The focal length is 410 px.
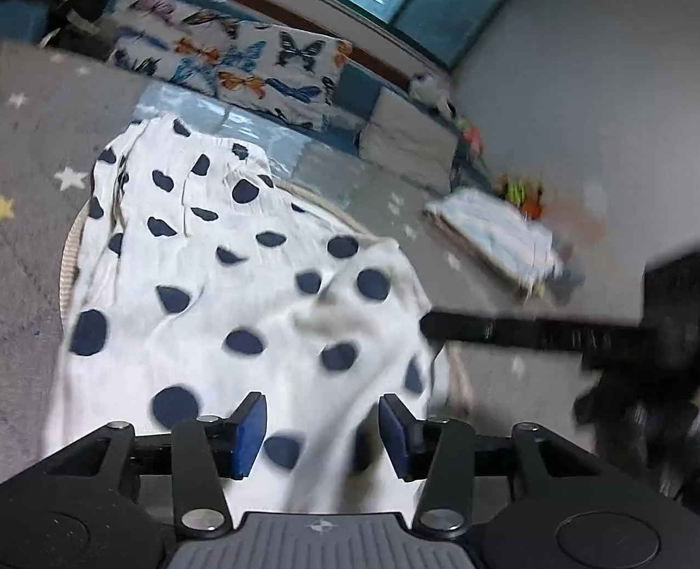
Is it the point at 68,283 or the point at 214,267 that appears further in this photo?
the point at 214,267

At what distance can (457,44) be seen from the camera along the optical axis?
274.9 centimetres

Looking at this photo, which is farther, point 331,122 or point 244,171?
point 331,122

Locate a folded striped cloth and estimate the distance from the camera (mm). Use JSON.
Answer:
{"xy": [497, 236], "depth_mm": 589}

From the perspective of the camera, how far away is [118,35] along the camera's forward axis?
112.0 cm

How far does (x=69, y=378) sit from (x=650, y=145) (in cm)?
233.2

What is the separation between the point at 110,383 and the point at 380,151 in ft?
6.71

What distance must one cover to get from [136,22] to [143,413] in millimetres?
1755

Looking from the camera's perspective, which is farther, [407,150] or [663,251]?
[407,150]

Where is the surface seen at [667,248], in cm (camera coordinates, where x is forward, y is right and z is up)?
(147.9, 148.1, 18.6)

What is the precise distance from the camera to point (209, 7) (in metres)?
1.41

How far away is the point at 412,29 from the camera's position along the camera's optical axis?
8.472 ft

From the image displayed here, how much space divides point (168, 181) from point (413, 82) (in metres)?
2.35

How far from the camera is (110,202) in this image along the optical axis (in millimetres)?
222

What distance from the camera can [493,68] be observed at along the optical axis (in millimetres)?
2565

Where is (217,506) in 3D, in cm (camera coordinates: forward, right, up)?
(6.2, -2.3, -3.9)

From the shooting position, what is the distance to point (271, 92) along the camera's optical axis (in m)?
1.66

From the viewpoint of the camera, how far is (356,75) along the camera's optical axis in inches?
74.67
